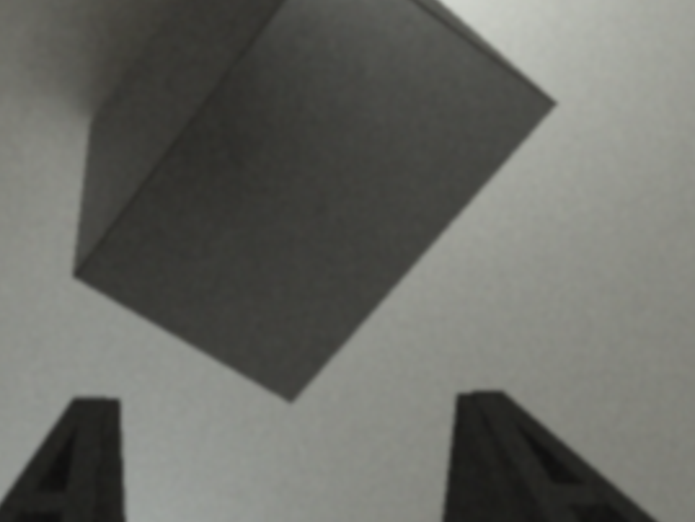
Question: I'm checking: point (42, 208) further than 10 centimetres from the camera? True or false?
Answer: True.

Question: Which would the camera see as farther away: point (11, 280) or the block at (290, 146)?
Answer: Point (11, 280).

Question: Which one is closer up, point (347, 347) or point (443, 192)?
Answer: Point (443, 192).

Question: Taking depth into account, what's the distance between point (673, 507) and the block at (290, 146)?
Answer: 19.3 centimetres.

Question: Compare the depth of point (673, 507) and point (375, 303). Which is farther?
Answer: Point (673, 507).

